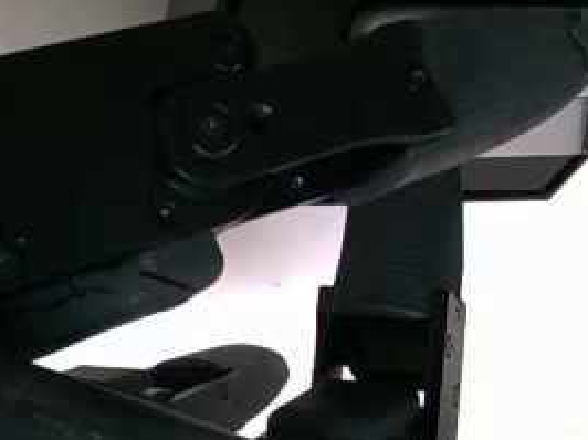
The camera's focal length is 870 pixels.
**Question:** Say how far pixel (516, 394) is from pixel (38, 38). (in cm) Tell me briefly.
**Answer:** Pixel (38, 38) lies at a distance from pixel (516, 394) of about 33.7 centimetres.

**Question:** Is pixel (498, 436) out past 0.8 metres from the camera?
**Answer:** No

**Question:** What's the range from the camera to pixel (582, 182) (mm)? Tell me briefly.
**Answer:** Along the camera's viewing axis, pixel (582, 182) is 276 millimetres out.

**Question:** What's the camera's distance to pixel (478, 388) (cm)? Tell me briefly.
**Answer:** From the lens, pixel (478, 388) is about 42.9 centimetres away.

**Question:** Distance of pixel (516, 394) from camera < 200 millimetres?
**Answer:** No

